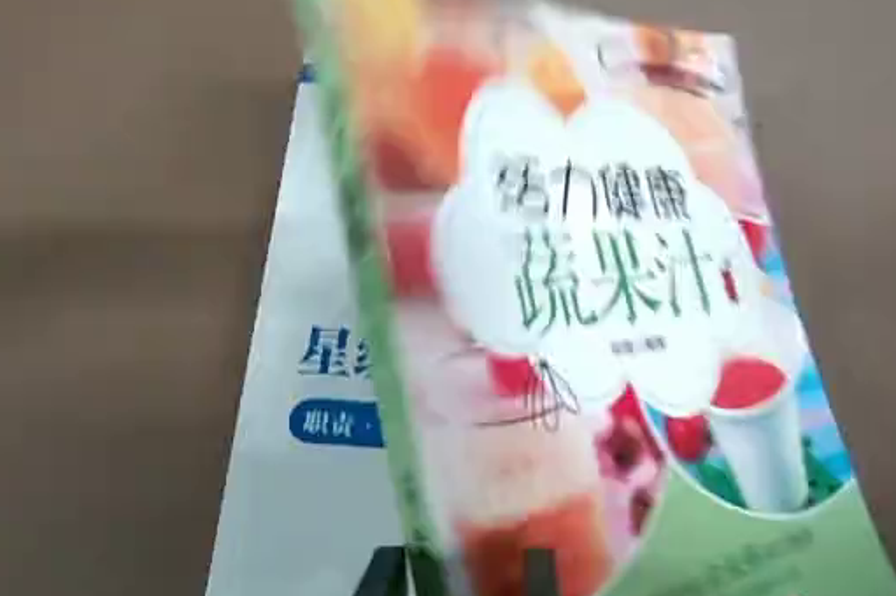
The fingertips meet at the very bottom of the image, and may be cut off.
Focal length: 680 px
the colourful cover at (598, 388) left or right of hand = right
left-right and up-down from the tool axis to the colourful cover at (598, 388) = right by 1.4 inches / up by 1.5 inches
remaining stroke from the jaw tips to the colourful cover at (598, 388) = 1.7 inches
